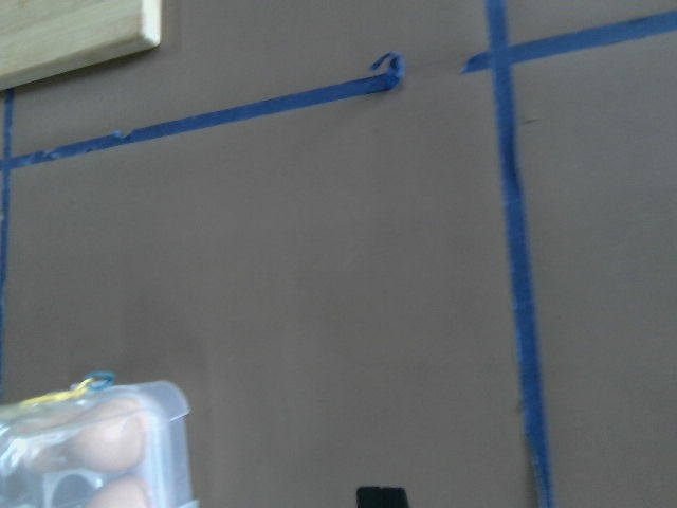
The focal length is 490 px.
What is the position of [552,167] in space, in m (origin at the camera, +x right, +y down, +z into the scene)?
(0.106, -0.042, 0.244)

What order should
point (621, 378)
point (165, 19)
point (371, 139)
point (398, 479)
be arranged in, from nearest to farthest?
point (621, 378) → point (398, 479) → point (371, 139) → point (165, 19)

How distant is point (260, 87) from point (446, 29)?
0.396 ft

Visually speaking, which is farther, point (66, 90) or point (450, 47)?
point (66, 90)

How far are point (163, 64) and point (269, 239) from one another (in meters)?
0.159

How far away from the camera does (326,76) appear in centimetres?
29.9

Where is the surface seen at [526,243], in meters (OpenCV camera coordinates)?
(0.094, -0.004, 0.246)

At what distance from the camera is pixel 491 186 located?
0.836 ft

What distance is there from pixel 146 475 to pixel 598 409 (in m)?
0.244

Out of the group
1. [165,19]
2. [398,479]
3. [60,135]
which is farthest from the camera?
[60,135]

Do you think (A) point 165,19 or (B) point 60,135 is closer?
(A) point 165,19

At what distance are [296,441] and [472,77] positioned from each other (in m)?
0.227

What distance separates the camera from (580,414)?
0.229 metres

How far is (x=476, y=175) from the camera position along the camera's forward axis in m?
0.258

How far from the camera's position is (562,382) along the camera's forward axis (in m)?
0.234

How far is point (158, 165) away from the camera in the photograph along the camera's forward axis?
1.129 feet

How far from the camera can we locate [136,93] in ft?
1.174

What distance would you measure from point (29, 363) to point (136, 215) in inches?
5.89

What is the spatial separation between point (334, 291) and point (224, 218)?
0.091m

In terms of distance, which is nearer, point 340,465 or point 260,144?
point 340,465

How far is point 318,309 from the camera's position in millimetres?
286

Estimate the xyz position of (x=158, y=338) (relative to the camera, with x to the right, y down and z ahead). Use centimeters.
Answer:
(-12.2, 5.8, 33.0)

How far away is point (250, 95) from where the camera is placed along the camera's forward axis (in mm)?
319
